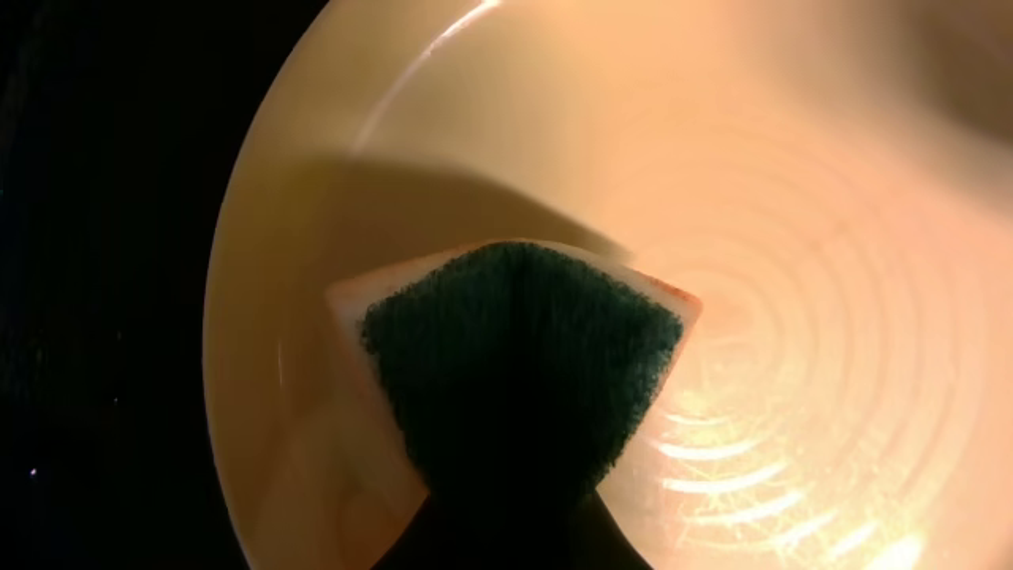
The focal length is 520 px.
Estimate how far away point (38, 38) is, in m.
0.10
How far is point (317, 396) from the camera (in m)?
0.10
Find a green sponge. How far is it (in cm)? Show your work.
Location: (518, 345)
Edges: (432, 497), (565, 255)
Apparent size = sqrt((565 - 432)**2 + (497 - 255)**2) = 276 px
True size ~ 3.9 cm
Distance from the camera = focal length * true size / apparent size = 520 * 3.9 / 276 = 7.3 cm
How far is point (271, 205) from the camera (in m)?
0.10
